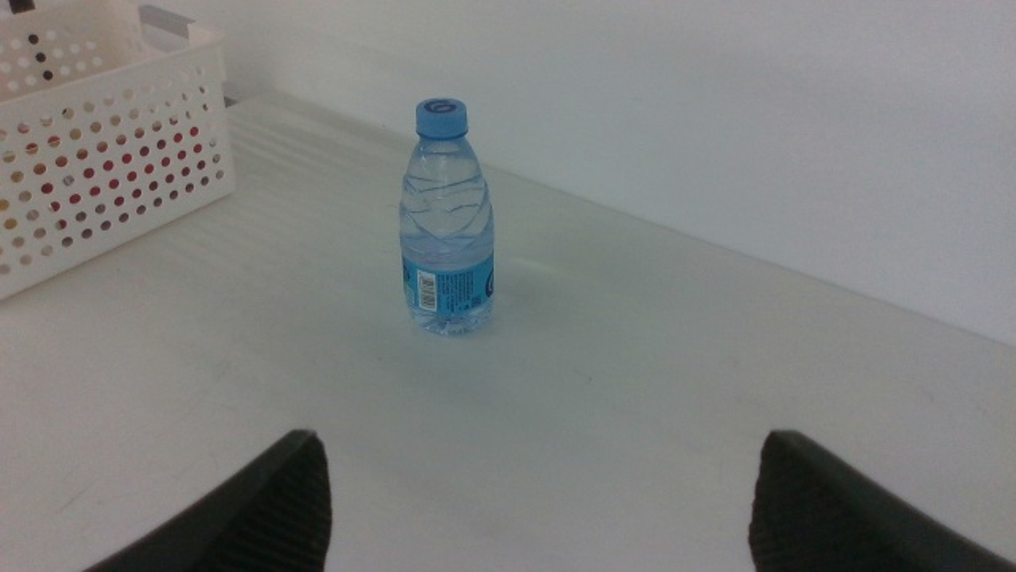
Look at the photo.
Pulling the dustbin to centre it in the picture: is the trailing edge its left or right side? left
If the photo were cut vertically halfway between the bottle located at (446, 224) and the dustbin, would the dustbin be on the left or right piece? left
